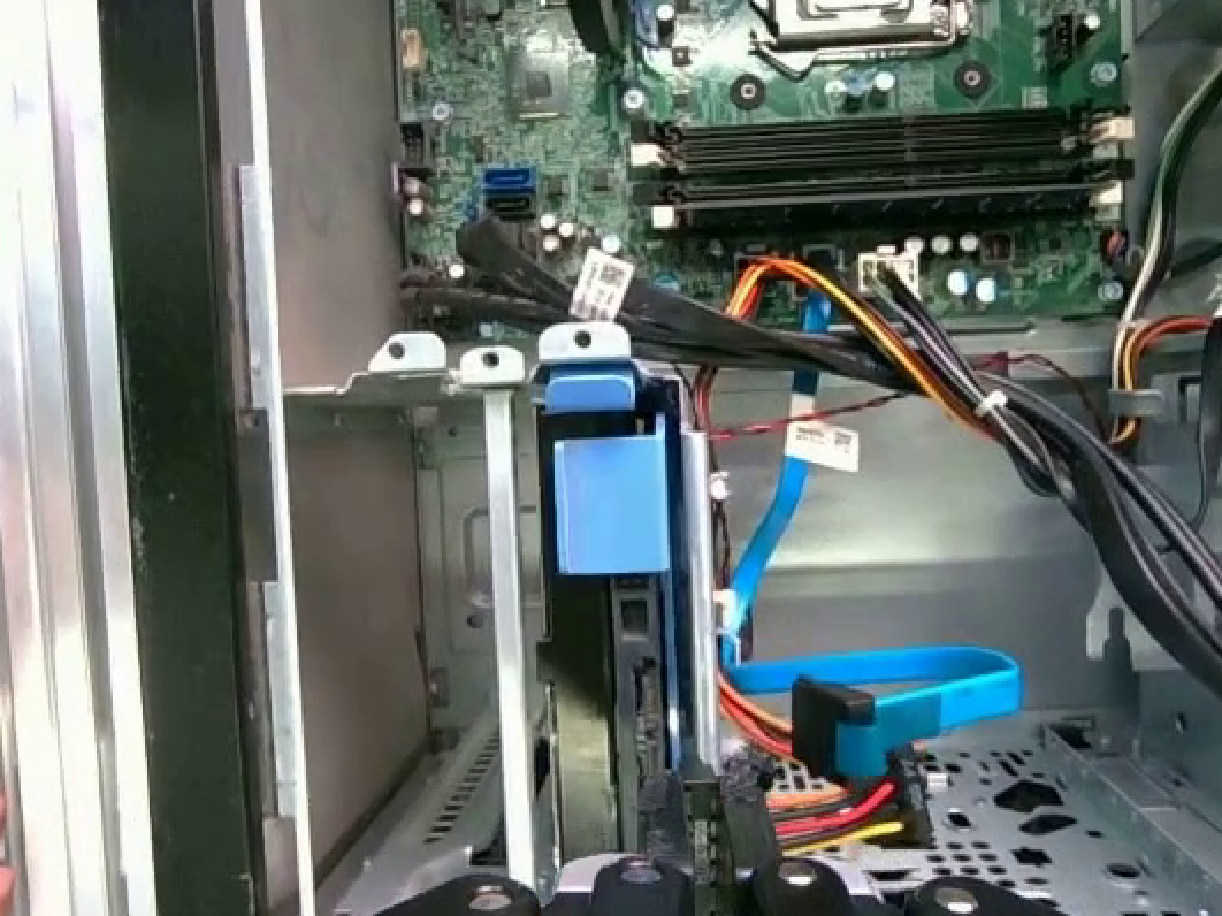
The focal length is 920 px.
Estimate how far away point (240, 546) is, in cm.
16.5
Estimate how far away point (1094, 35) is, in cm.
30.0
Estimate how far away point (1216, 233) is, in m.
0.308
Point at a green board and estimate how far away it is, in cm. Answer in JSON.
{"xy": [516, 86], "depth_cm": 31.0}
